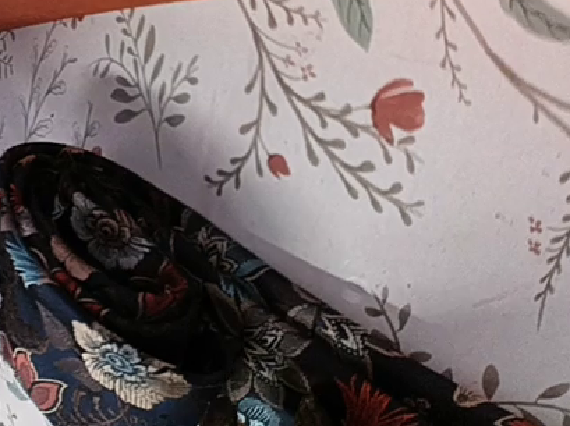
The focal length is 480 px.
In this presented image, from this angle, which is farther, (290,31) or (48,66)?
(48,66)

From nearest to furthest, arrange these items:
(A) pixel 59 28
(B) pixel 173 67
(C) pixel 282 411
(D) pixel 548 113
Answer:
1. (D) pixel 548 113
2. (C) pixel 282 411
3. (B) pixel 173 67
4. (A) pixel 59 28

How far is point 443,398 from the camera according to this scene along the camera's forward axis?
8.2 centimetres

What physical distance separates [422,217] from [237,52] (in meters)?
0.06

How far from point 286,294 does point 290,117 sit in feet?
0.13

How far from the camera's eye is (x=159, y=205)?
0.408ft

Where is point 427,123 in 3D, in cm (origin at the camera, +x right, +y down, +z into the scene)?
(2.7, -1.6, 8.5)

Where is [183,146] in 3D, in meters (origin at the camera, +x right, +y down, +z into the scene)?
(-0.027, -0.017, 0.123)

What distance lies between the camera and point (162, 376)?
92mm

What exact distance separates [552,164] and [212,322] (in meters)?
0.08

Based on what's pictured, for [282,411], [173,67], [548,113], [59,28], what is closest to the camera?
[548,113]

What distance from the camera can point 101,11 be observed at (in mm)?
140

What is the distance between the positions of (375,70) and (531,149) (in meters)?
0.03

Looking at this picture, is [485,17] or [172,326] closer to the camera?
[485,17]

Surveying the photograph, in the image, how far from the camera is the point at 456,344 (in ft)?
0.28

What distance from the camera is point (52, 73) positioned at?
16.5 centimetres

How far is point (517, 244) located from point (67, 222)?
0.339 ft

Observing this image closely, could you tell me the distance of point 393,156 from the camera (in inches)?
3.54

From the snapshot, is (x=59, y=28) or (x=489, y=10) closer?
(x=489, y=10)

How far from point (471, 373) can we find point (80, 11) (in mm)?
155

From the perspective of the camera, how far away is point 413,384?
0.09m

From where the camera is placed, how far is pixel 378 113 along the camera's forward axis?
91 mm

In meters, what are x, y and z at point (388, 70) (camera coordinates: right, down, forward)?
(0.020, -0.027, 0.088)
